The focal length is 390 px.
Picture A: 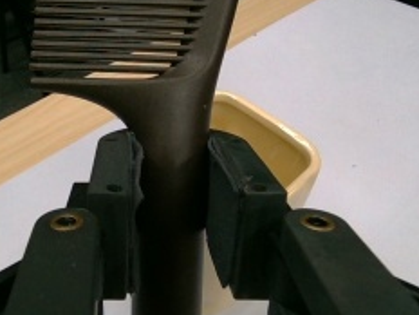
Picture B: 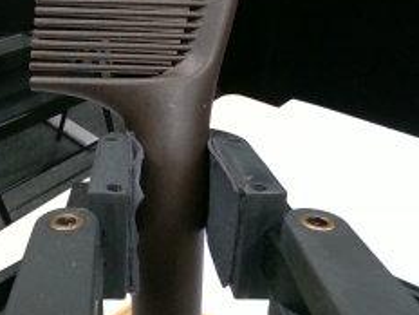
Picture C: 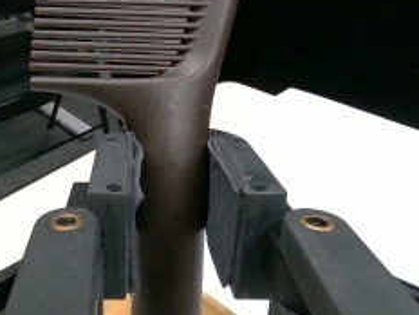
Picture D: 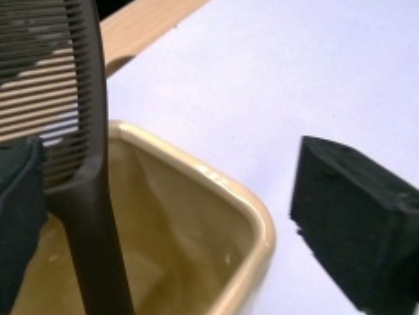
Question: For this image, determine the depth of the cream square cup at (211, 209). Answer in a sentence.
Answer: From where the picture was taken, the cream square cup at (211, 209) is about 140 millimeters away.

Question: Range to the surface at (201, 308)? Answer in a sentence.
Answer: Along the camera's viewing axis, the surface at (201, 308) is 196 millimeters out.

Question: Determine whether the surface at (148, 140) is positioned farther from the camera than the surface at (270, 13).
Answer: No.

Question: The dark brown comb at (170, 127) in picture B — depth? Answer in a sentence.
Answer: The dark brown comb at (170, 127) in picture B lies at roughly 99 millimeters from the camera.

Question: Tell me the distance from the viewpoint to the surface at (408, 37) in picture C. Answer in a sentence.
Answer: The estimated depth of the surface at (408, 37) in picture C from the camera is 966 millimeters.

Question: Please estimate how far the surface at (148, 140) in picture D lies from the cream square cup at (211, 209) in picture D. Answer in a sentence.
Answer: A string stretched from the surface at (148, 140) in picture D to the cream square cup at (211, 209) in picture D would measure 33 millimeters.

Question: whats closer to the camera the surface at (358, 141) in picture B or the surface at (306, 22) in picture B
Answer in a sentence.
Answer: Comparing the surface at (358, 141) in picture B with the surface at (306, 22) in picture B, the nearer to the camera is the surface at (358, 141) in picture B.

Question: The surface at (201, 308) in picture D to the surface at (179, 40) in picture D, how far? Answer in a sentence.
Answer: The 3D distance between the surface at (201, 308) in picture D and the surface at (179, 40) in picture D comes to 249 millimeters.

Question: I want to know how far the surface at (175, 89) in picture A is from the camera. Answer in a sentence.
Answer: Measured from the camera, the surface at (175, 89) in picture A is 96 millimeters away.

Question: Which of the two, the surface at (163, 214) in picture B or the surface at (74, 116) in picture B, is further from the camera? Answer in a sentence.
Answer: Depth comparison of the surface at (163, 214) in picture B and the surface at (74, 116) in picture B: the farther is the surface at (74, 116) in picture B.

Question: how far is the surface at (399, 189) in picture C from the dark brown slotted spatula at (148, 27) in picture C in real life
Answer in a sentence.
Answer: Going straight from the dark brown slotted spatula at (148, 27) in picture C to the surface at (399, 189) in picture C covers 358 millimeters.

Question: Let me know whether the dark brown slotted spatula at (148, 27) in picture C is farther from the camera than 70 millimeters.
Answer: Yes.

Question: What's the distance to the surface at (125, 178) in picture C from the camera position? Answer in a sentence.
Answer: The surface at (125, 178) in picture C sits 81 millimeters from the camera.

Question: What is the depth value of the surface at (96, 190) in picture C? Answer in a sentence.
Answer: The scene depth at the surface at (96, 190) in picture C is 75 millimeters.

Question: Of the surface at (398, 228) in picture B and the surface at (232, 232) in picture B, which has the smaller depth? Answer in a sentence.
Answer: Of the surface at (398, 228) in picture B and the surface at (232, 232) in picture B, the lower depth value goes to the surface at (232, 232) in picture B.

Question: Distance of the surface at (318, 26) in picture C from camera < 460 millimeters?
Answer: No.

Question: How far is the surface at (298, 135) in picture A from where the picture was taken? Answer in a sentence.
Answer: Measured from the camera, the surface at (298, 135) in picture A is 217 millimeters away.

